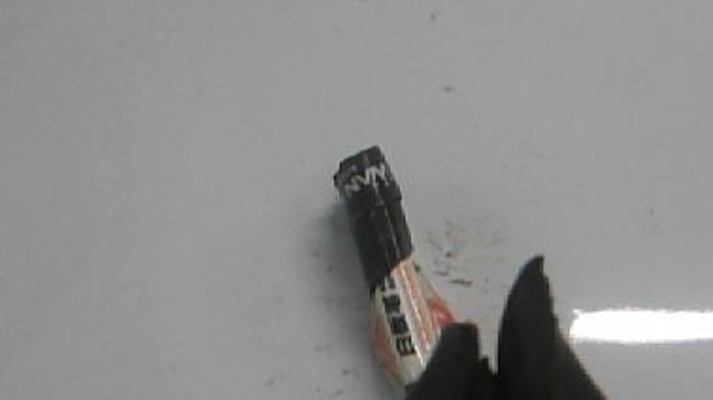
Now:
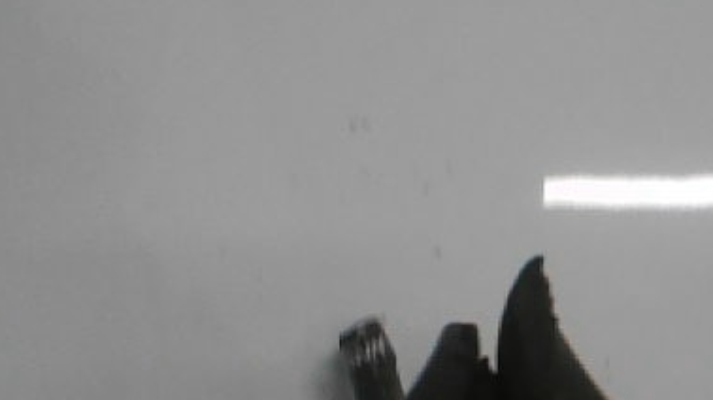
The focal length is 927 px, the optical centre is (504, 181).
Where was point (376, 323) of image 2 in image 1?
[377, 150]
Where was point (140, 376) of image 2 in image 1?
[98, 245]
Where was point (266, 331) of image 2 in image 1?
[249, 186]
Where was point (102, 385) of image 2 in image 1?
[53, 257]
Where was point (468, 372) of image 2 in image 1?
on the gripper
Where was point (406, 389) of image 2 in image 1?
[416, 249]
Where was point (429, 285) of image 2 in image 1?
[439, 127]
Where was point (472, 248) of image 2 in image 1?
[488, 82]
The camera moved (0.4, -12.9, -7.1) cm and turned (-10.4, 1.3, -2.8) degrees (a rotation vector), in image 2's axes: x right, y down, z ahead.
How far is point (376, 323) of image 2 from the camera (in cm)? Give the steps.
Match in image 1: (377, 150)
Lens distortion: small
With the camera's turn undone = (377, 150) rotated by (10.4, -1.3, 2.8) degrees = (358, -29)
Disparity in y = -29 - 323 = -352 px
Pixels from centre = -29 - 181 = -210 px
Depth = (focal length * move down - pixels from centre * move ahead) / disparity = (927 * (-12.9) - (-210) * (-7.1)) / (-352) = (-11958.3 - 1491) / (-352) = -13449.3 / (-352) = 38.2 cm
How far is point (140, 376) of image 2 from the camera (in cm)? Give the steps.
Match in image 1: (98, 245)
Lens distortion: small
With the camera's turn undone = (98, 245) rotated by (10.4, -1.3, 2.8) degrees = (72, 55)
Disparity in y = 55 - 376 = -321 px
Pixels from centre = 55 - 181 = -126 px
Depth = (focal length * move down - pixels from centre * move ahead) / disparity = (927 * (-12.9) - (-126) * (-7.1)) / (-321) = (-11958.3 - 894.6) / (-321) = -12852.9 / (-321) = 40.0 cm
